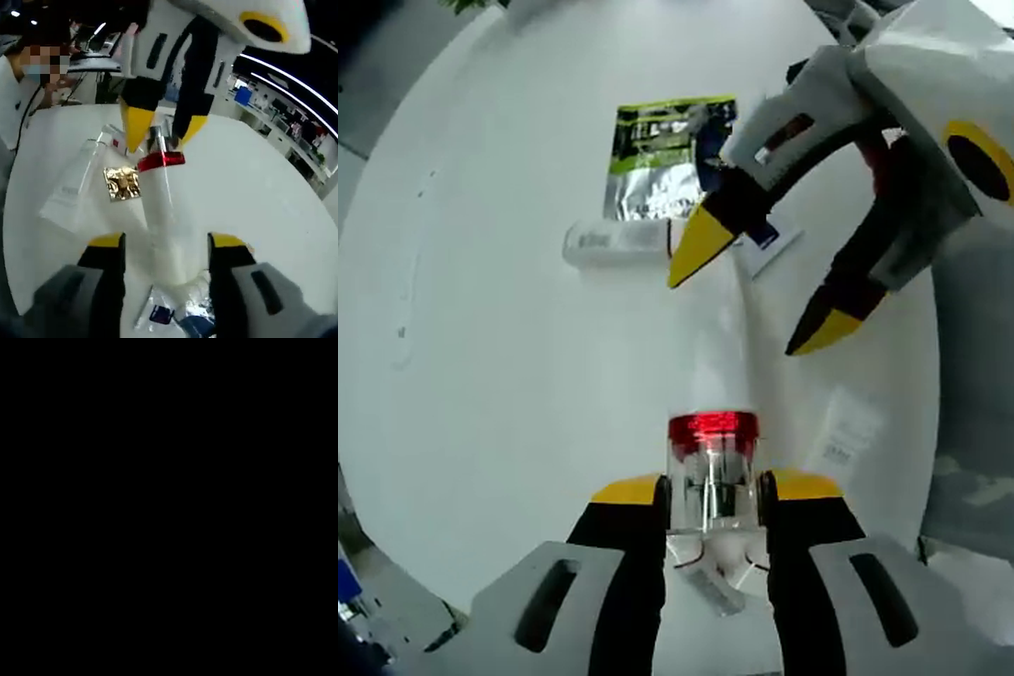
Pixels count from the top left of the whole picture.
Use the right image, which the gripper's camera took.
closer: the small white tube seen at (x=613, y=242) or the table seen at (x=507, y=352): small white tube
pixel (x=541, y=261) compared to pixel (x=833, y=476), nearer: pixel (x=833, y=476)
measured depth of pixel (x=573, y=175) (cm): 24.0
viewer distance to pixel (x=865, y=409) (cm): 19.6
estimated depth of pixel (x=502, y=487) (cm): 23.4
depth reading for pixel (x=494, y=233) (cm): 24.9
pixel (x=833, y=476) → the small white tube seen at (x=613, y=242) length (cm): 23.2
